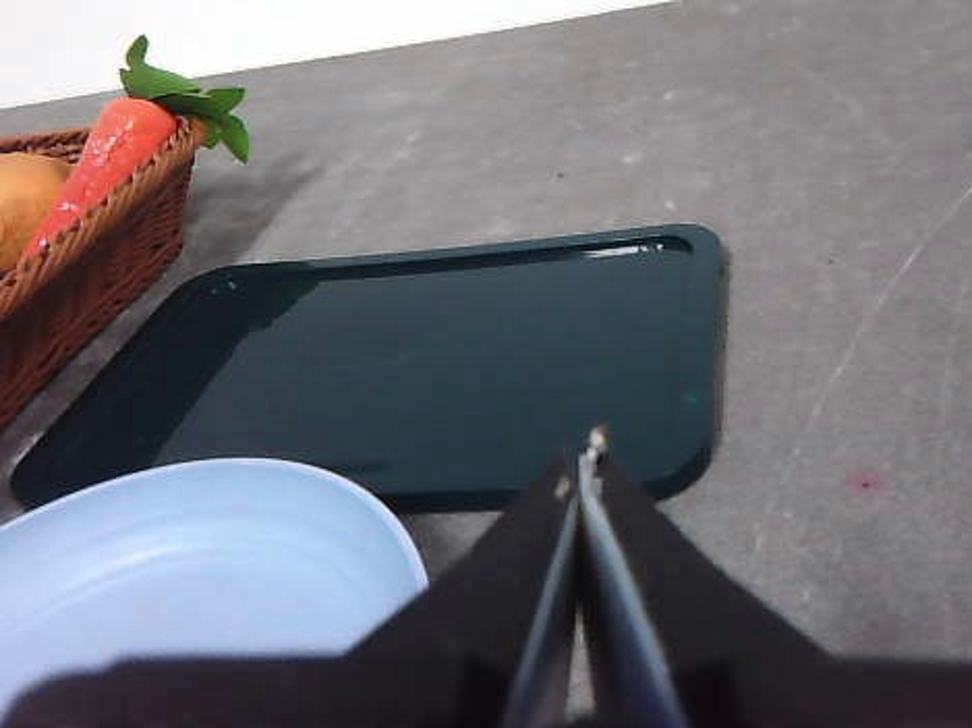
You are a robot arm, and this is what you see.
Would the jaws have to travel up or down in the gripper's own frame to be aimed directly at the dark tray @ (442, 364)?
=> down
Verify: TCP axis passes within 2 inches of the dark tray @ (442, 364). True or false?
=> False.
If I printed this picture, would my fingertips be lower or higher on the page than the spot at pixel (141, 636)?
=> Higher.
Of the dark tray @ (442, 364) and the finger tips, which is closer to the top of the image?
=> The dark tray @ (442, 364).
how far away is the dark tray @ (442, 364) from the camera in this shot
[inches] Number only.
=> 14.6
